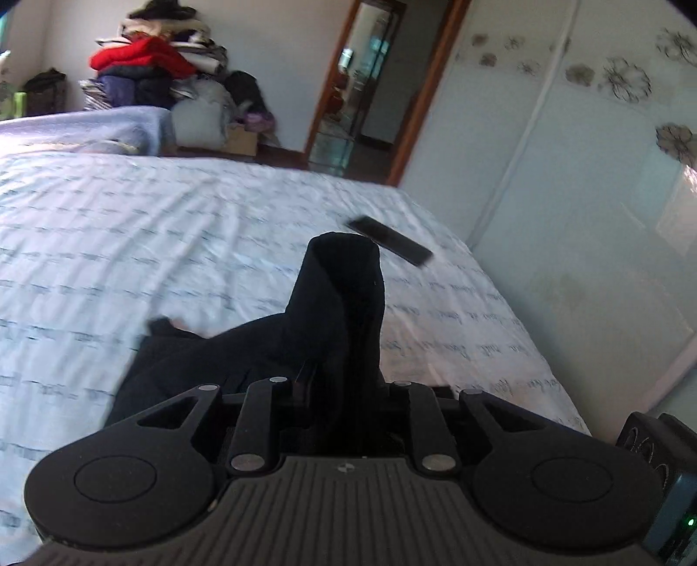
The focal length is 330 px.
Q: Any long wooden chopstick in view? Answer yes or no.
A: No
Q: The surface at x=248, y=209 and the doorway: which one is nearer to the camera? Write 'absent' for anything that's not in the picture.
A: surface at x=248, y=209
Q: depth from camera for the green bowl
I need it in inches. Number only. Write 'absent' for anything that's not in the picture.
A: absent
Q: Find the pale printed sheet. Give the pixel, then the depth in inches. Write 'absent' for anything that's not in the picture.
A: x=131, y=244, 14.9 in
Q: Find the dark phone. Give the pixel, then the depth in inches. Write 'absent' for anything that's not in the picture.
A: x=390, y=240, 23.5 in
